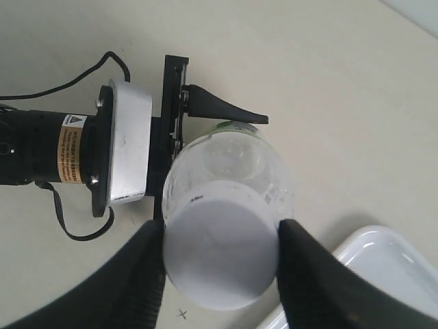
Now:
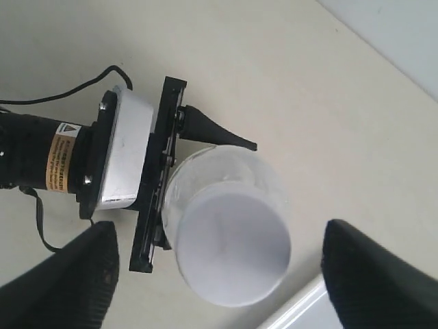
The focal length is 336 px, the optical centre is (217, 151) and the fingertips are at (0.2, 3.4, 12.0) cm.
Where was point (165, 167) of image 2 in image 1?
[174, 151]
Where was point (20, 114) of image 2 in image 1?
[25, 111]
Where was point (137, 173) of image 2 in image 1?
[142, 168]
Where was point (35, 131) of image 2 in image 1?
[42, 125]
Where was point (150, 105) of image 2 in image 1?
[148, 96]
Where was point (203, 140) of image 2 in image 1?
[211, 116]
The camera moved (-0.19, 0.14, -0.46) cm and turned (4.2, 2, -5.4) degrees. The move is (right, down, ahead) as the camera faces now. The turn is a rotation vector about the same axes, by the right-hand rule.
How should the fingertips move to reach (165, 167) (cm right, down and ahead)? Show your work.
Match in image 1: (174, 151)
Lens distortion: small
Corrected for the turn = (174, 151) rotated by (-4.2, -2, 5.4) degrees = (161, 171)
Shift in x = 161 - 165 = -4 px, too small to triangulate
Depth by eye ≈ 27.0 cm
Right of the camera = (x - centre x) · depth / focal length = (165 - 217) · 27.0 / 336 = -4.2 cm
Down from the camera = (y - centre y) · depth / focal length = (167 - 151) · 27.0 / 336 = 1.3 cm
From the fingertips = (right, down, depth) - fingertips = (-4.2, 1.3, 27.0) - (0.2, 3.4, 12.0) = (-4.4, -2.1, 15.0) cm
Between the fingers? no
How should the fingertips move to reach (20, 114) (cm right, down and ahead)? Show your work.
Match in image 1: (25, 111)
Lens distortion: small
Corrected for the turn = (25, 111) rotated by (-4.2, -2, 5.4) degrees = (14, 117)
Shift in x = 14 - 20 = -6 px, too small to triangulate
Depth by eye ≈ 26.4 cm
Right of the camera ≈ -15.3 cm
Down from the camera ≈ -2.8 cm
From the fingertips = (right, down, depth) - fingertips = (-15.3, -2.8, 26.4) - (0.2, 3.4, 12.0) = (-15.5, -6.2, 14.4) cm
Between the fingers? no
